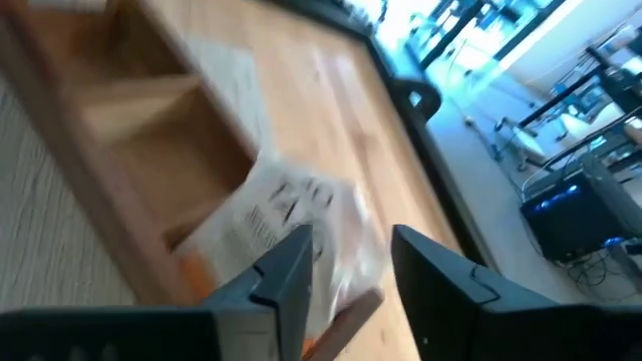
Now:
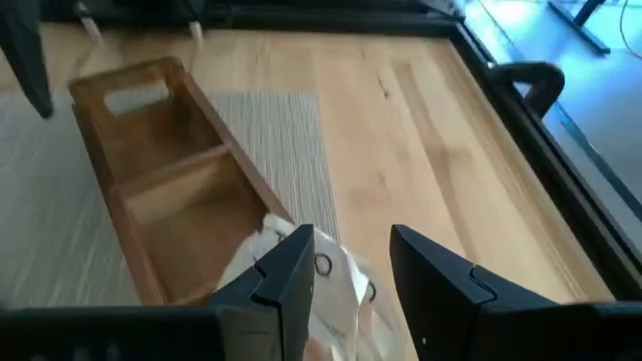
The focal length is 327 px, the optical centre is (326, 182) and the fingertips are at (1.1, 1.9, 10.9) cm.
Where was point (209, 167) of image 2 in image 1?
[171, 98]
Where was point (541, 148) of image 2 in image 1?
[426, 149]
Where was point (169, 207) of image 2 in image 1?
[115, 131]
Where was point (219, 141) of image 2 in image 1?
[181, 71]
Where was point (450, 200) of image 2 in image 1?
[367, 174]
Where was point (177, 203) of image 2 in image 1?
[124, 128]
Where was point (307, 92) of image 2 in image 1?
[246, 54]
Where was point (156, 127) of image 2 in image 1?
[77, 43]
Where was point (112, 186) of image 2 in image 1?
[64, 86]
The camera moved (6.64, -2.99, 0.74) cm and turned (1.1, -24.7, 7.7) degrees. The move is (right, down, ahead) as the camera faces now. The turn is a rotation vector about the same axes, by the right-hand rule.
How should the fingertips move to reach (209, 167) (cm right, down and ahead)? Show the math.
Same point in image 1: (171, 98)
Lens distortion: small
Without the rotation = (171, 98) rotated by (-1.1, 24.7, -7.7) degrees = (314, 123)
Disparity in x = 314 − 209 = 105 px
Pixels from centre = 314 − 326 = -12 px
Depth = (focal length × move right − pixels from centre × move ahead) / disparity = (327 × 6.64 − (-12) × 0.74) / 105 = (2171.28 − (-8.88)) / 105 = 2180.16 / 105 = 20.8 cm
Right of the camera = (x − centre x) × depth / focal length = (209 − 326) × 20.8 / 327 = -7.4 cm
Down from the camera = (y − centre y) × depth / focal length = (167 − 182) × 20.8 / 327 = -1.0 cm
Offset = (right, down, depth) − fingertips = (-7.4, -1.0, 20.8) − (1.1, 1.9, 10.9) = (-8.5, -2.9, 9.9) cm
If I closed now, would that point be between the fingertips? no
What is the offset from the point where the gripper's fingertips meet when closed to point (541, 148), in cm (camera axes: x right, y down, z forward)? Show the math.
Same point in image 1: (426, 149)
Lens distortion: small
Without the rotation = (426, 149) rotated by (-1.1, 24.7, -7.7) degrees = (609, 119)
Disparity in x = 609 − 541 = 68 px
Pixels from centre = 609 − 326 = 283 px
Depth = (focal length × move right − pixels from centre × move ahead) / disparity = (327 × 6.64 − 283 × 0.74) / 68 = (2171.28 − 209.42) / 68 = 1961.86 / 68 = 28.9 cm
Right of the camera ≈ 19.2 cm
Down from the camera ≈ -3.0 cm
Offset = (right, down, depth) − fingertips = (19.2, -3.0, 28.9) − (1.1, 1.9, 10.9) = (18.1, -4.9, 18.0) cm
If I closed now, would that point be between the fingertips? no
